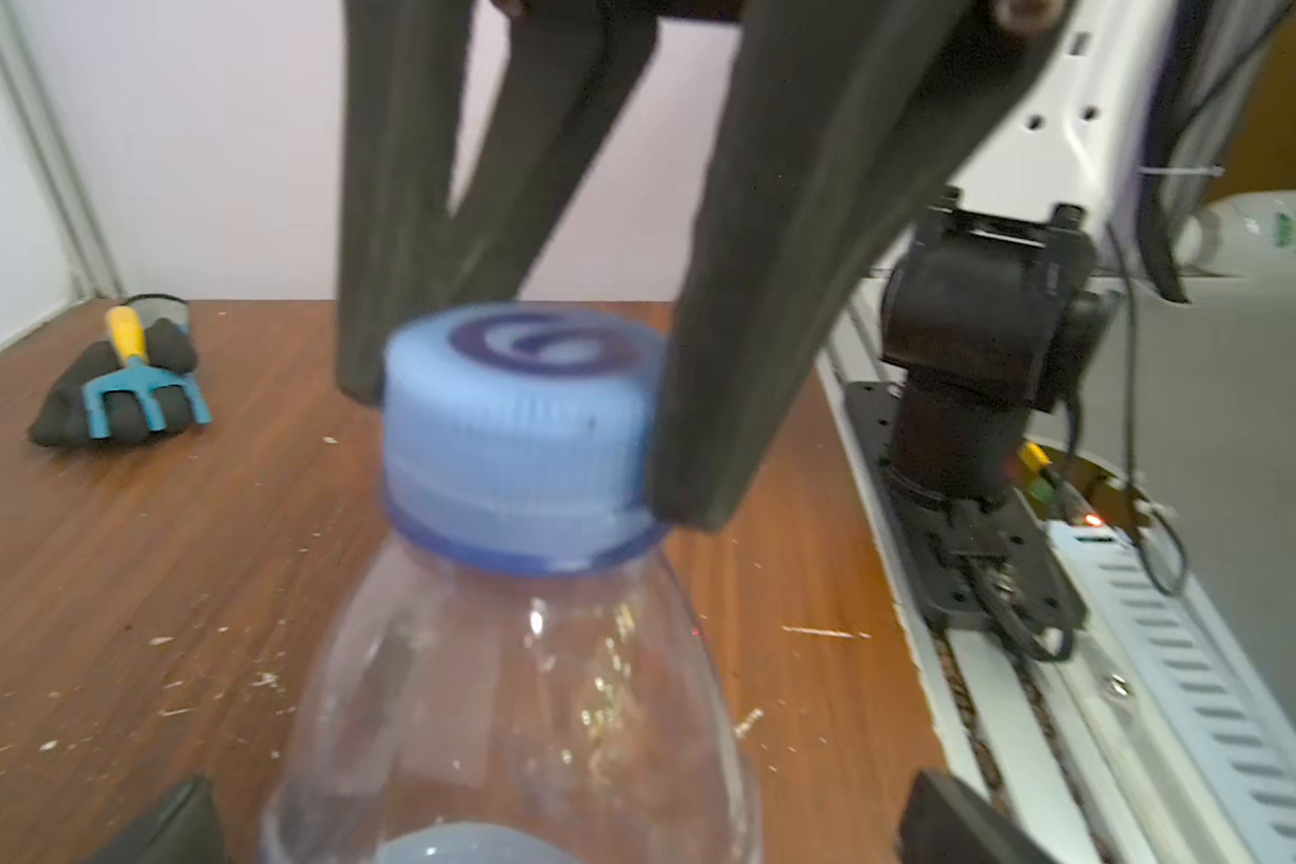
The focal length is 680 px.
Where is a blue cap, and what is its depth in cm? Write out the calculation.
Pixel: (522, 417)
Opposite edges: (383, 440), (649, 439)
Size in the image = √((649 - 383)² + (440 - 439)²) = 266 px
Actual size ≈ 2.7 cm
Distance = focal length · actual size / size in the image = 680 · 2.7 / 266 = 6.9 cm
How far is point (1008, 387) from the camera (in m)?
0.32
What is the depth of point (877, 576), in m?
0.35
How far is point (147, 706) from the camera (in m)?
0.31
